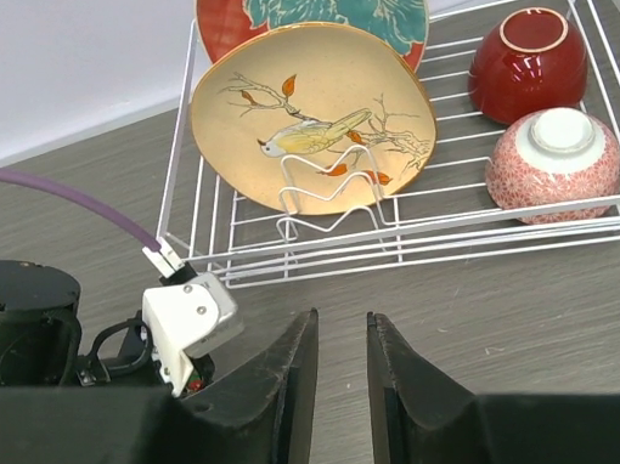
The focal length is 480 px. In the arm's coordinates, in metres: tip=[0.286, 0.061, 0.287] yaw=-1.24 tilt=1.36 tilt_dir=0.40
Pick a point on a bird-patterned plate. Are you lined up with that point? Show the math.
Bird-patterned plate: at (315, 89)
Where the gripper would land, going straight down: (434, 439)
Error right in the image ≈ -0.058 m
Error up in the image ≈ 0.243 m
Image right, in the arm's axes = (cos(yaw), sin(yaw)) = (cos(-1.24), sin(-1.24)) = (0.325, -0.946)
Image up, in the arm's axes = (-sin(yaw), cos(yaw)) = (0.946, 0.325)
Move = error right * image right + error up * image up = -0.058 * (0.325, -0.946) + 0.243 * (0.946, 0.325) = (0.211, 0.134) m
New position = tip + move = (0.286, 0.061) + (0.211, 0.134) = (0.497, 0.195) m
Distance to move = sqrt(0.211^2 + 0.134^2) = 0.250 m
Lined up (within 0.02 m)? 0.250 >= 0.02, so no
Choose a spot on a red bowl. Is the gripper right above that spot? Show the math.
Red bowl: at (529, 68)
Where the gripper would land, going straight down: (434, 439)
Error right in the image ≈ 0.116 m
Error up in the image ≈ 0.303 m
Image right, in the arm's axes = (cos(yaw), sin(yaw)) = (cos(-1.24), sin(-1.24)) = (0.325, -0.946)
Image up, in the arm's axes = (-sin(yaw), cos(yaw)) = (0.946, 0.325)
Move = error right * image right + error up * image up = 0.116 * (0.325, -0.946) + 0.303 * (0.946, 0.325) = (0.324, -0.011) m
New position = tip + move = (0.286, 0.061) + (0.324, -0.011) = (0.610, 0.050) m
Distance to move = sqrt(0.324^2 + (-0.011)^2) = 0.324 m
Lined up (within 0.02 m)? 0.324 >= 0.02, so no
